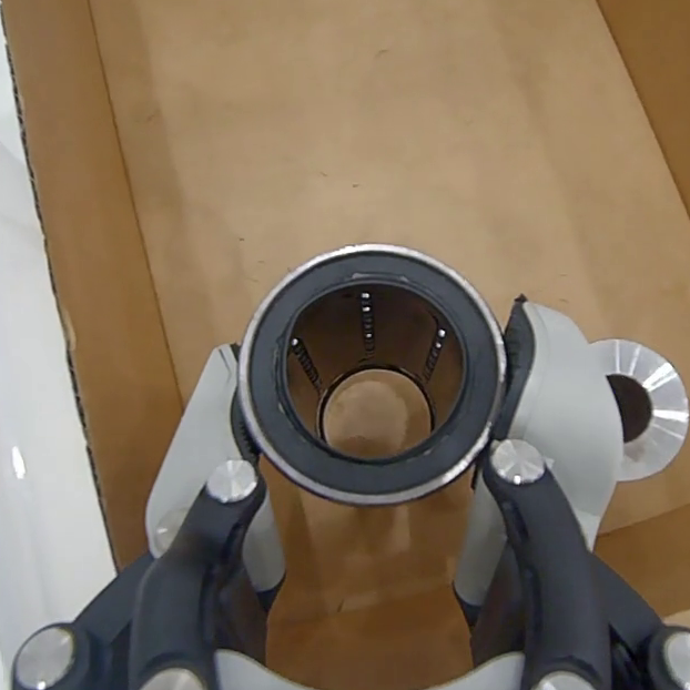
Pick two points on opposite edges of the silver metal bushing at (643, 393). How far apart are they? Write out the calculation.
Actual size: about 3.4 cm
Edges: (633, 341), (659, 471)
Size in the image = sqrt((659 - 633)^2 + (471 - 341)^2) = 133 px
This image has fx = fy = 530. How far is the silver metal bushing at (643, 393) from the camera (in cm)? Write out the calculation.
Depth = focal length * actual size / size in the image = 530 * 3.4 / 133 = 13.5 cm
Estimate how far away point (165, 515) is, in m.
0.09
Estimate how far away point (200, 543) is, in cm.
7.9
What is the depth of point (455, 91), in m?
0.20
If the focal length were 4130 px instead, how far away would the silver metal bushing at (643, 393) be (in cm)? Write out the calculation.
Depth = focal length * actual size / size in the image = 4130 * 3.4 / 133 = 105.6 cm
